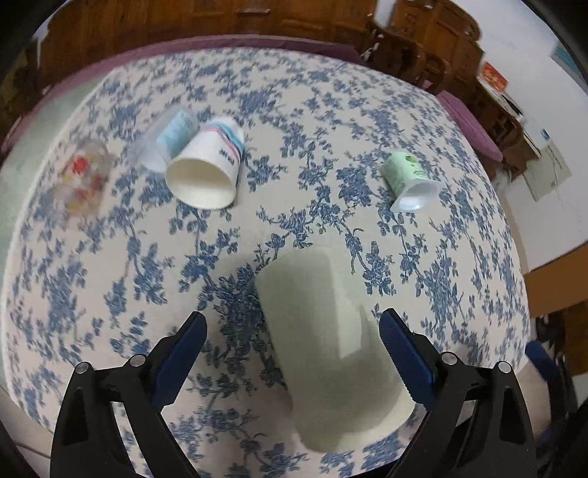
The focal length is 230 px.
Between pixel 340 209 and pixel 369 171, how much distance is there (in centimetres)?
8.7

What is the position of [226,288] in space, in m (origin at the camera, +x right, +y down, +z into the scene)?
(-0.060, 0.034, 0.195)

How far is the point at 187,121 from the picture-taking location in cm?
21.0

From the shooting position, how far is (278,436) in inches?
6.04

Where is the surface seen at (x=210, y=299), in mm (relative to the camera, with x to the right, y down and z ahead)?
(-75, 44, 189)

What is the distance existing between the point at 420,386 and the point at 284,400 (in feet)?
0.466

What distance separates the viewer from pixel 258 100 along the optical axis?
0.304 m

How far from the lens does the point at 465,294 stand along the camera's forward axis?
24.5 cm

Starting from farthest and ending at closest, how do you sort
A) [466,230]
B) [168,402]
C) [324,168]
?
[466,230], [324,168], [168,402]

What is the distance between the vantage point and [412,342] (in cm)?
8.2

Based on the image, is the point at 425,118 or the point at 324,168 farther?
the point at 425,118

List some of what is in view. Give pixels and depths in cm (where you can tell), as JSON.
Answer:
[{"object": "blurred glass", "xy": [82, 179]}, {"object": "white paper cup", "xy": [205, 166], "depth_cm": 17.3}, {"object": "small green yogurt pot", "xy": [410, 182], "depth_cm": 22.1}, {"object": "clear plastic container", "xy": [165, 139]}]

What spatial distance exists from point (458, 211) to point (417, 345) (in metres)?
0.329

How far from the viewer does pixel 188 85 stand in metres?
0.300

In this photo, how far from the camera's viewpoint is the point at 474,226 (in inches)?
11.81

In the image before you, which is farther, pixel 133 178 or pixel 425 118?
pixel 425 118

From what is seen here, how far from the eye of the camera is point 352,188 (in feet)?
0.864

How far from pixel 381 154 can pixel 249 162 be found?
0.651 feet
